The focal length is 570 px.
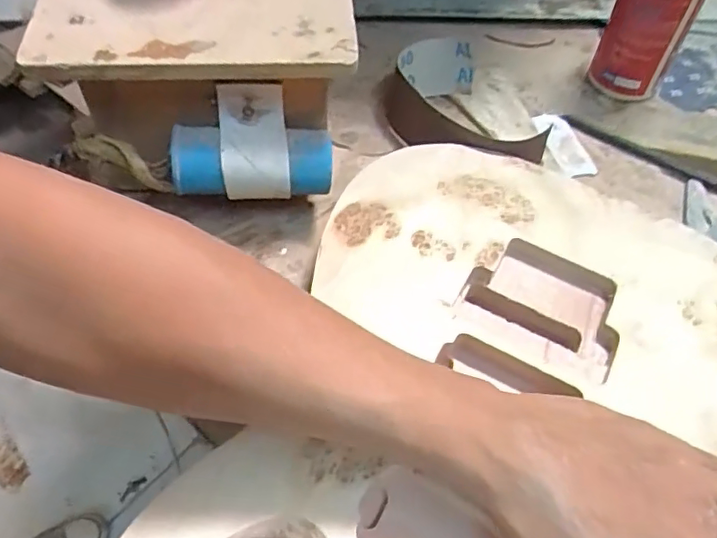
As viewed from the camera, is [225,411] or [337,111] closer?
[225,411]

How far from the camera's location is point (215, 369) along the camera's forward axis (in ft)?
0.738

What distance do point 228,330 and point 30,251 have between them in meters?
0.077

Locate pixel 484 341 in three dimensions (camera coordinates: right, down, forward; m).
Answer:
(0.074, 0.042, 0.336)

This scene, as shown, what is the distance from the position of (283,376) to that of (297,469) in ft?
0.277

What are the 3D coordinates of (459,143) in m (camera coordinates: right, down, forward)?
(0.076, -0.095, 0.434)

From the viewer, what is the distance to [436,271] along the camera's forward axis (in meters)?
0.356

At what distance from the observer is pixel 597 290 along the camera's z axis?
14.50 inches

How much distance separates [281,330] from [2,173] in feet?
0.387

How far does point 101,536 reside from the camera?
0.912 m

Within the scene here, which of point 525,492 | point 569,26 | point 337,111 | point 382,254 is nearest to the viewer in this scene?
point 525,492

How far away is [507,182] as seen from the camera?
1.342ft

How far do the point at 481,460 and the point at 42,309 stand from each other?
184 millimetres

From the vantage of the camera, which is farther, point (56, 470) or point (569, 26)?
point (56, 470)

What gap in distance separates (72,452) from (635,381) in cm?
98.4

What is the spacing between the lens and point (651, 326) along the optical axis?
34.4 cm

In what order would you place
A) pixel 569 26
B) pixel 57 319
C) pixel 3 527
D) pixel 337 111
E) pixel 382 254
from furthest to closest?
pixel 3 527
pixel 569 26
pixel 337 111
pixel 382 254
pixel 57 319

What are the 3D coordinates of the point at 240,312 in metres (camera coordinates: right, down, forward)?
(-0.047, 0.017, 0.229)

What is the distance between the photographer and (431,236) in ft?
1.208

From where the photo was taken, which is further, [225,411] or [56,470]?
[56,470]

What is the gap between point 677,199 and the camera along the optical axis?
1.515ft

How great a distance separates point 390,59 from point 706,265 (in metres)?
0.317

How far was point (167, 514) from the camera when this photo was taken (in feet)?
0.907
